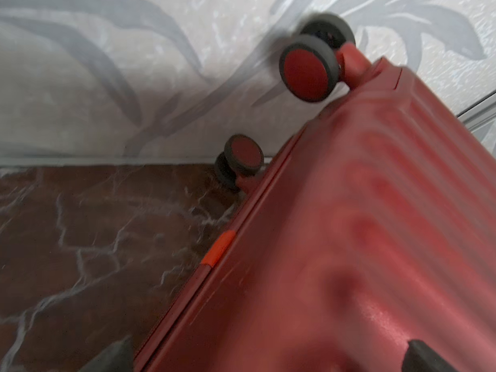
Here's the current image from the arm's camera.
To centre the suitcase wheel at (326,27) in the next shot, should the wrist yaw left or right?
right
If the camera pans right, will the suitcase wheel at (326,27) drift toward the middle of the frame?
yes
